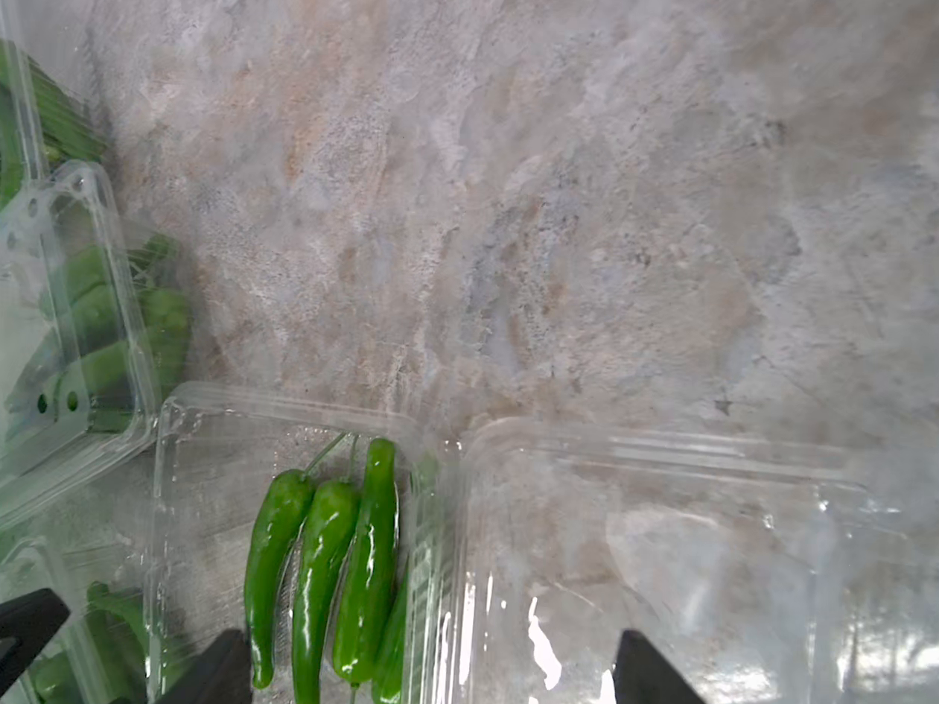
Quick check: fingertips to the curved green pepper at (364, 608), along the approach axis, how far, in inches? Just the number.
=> 3.3
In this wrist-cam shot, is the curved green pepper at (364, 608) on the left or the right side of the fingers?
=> left
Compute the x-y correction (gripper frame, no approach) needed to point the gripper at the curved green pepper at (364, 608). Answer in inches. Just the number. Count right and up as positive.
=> [-1.3, -3.5]
